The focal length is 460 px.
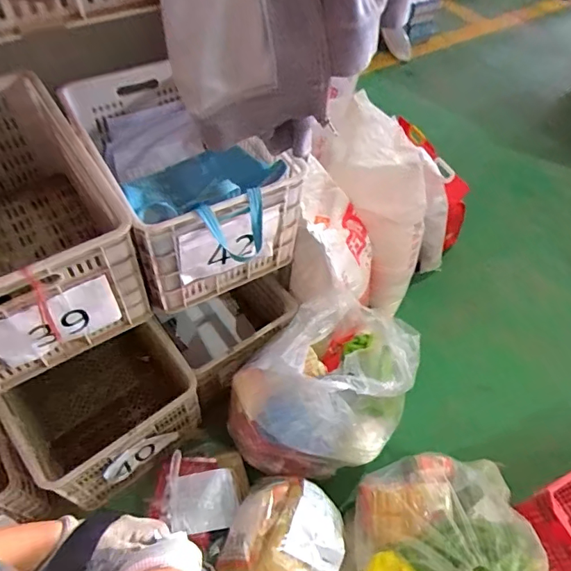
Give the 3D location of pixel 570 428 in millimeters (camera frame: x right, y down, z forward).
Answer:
(941, 473, 1526)

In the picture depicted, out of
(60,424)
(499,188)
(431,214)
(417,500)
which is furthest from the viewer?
(499,188)

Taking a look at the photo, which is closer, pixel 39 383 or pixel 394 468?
pixel 394 468

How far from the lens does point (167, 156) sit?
3.845 ft

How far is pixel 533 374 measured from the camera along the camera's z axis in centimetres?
164.3

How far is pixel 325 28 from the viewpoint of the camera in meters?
0.54

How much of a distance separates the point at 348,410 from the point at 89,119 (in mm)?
895

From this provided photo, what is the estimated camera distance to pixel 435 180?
4.690ft

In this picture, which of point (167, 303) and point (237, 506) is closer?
point (167, 303)

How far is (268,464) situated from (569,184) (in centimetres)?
193.1

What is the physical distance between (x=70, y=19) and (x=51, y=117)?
612mm

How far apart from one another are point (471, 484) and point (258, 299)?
885mm

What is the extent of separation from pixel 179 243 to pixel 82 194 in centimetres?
38.4

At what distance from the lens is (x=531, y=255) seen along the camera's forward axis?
6.428ft

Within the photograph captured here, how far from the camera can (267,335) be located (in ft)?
4.51

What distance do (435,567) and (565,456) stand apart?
73.9cm

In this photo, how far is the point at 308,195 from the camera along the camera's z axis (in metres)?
1.29

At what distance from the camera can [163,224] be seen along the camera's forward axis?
775 mm

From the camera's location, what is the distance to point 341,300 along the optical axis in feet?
3.93

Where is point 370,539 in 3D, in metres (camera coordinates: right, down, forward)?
(0.206, 0.614, 1.117)

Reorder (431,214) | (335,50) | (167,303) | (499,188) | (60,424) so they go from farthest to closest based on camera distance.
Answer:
(499,188)
(431,214)
(60,424)
(167,303)
(335,50)

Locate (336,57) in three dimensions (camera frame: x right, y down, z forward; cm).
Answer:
(6.1, -27.3, 55.2)

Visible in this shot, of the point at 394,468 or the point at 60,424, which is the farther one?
the point at 60,424
